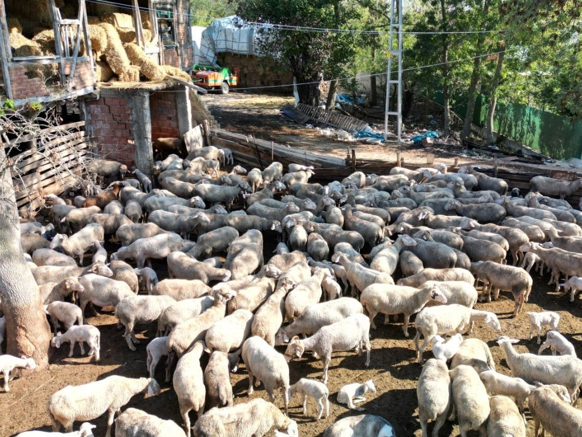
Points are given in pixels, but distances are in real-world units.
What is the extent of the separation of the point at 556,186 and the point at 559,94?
1185 cm

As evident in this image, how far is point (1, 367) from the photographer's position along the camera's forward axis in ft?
26.5

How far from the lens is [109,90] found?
57.1ft

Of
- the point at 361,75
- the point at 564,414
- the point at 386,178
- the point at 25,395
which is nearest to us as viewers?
the point at 564,414

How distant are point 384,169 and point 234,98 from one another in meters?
17.9

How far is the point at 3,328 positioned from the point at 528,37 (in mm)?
16991

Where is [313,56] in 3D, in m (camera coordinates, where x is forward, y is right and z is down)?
(26.92, 1.15, -8.16)

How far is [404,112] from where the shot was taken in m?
30.2

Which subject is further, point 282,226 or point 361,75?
point 361,75

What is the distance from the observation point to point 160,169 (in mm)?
17478

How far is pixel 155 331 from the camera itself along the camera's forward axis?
9.71m

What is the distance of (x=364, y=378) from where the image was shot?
27.6 ft

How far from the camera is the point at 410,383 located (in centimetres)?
823

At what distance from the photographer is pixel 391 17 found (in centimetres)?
2211

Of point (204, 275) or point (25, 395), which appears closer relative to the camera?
point (25, 395)

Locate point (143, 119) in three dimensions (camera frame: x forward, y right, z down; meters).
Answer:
(17.53, -4.75, -3.18)

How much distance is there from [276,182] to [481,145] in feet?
41.6

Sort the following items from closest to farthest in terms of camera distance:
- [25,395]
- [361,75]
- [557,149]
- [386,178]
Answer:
[25,395]
[386,178]
[557,149]
[361,75]

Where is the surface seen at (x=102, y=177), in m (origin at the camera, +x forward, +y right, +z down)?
(16.62, -5.72, -1.25)

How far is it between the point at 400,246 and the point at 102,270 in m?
6.08

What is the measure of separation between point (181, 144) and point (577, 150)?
1450cm

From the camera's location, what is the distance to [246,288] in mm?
9529

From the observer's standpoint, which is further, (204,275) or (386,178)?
(386,178)
